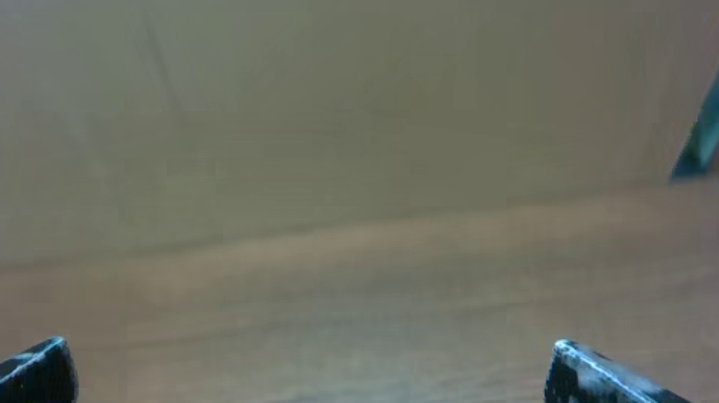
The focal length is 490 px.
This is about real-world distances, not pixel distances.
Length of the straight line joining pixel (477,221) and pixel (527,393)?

Approx. 26 cm

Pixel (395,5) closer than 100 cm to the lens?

Yep

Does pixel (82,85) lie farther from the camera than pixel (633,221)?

Nope

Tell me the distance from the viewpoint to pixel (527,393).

Approx. 54 cm

